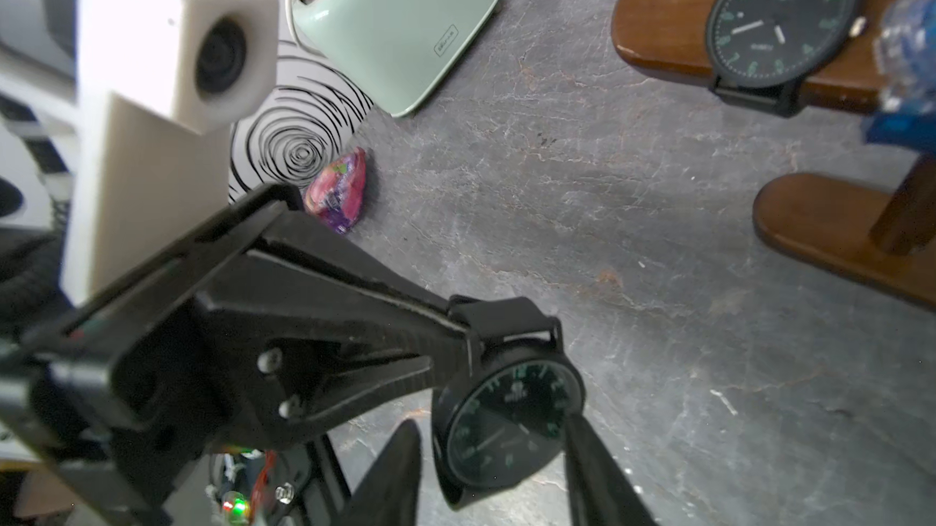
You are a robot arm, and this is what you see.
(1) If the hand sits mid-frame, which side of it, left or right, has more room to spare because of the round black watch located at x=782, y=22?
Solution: left
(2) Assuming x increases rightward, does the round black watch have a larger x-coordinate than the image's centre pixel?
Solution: yes
